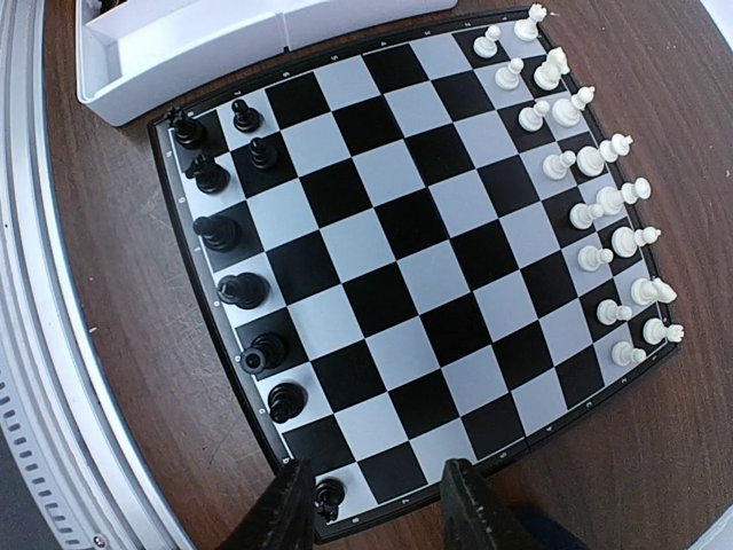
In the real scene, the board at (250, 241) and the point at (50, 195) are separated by 170 millimetres, point to point.
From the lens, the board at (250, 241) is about 203 millimetres away.
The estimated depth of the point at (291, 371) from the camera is 199 millimetres.
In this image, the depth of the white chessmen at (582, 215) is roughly 210 millimetres.
